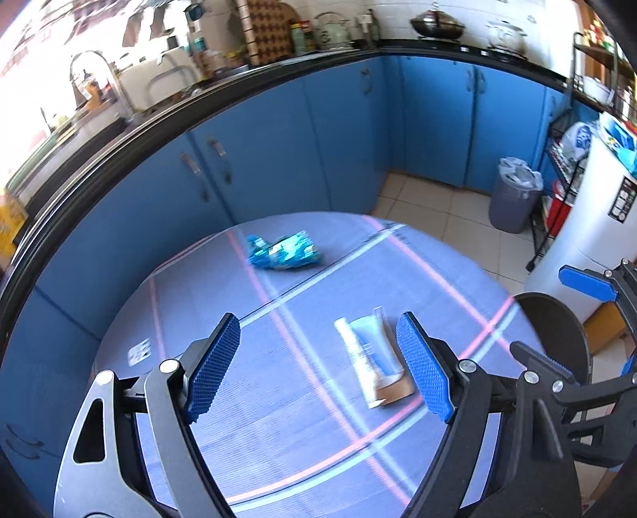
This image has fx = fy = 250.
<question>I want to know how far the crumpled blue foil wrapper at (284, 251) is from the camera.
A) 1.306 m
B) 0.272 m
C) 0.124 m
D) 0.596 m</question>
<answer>B</answer>
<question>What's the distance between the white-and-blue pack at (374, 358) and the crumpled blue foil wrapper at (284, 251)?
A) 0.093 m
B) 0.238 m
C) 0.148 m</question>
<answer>C</answer>
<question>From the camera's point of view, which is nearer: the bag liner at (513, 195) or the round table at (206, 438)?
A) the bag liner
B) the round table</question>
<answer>B</answer>
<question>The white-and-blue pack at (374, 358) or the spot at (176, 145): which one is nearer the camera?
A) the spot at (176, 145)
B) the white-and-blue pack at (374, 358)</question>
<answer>B</answer>
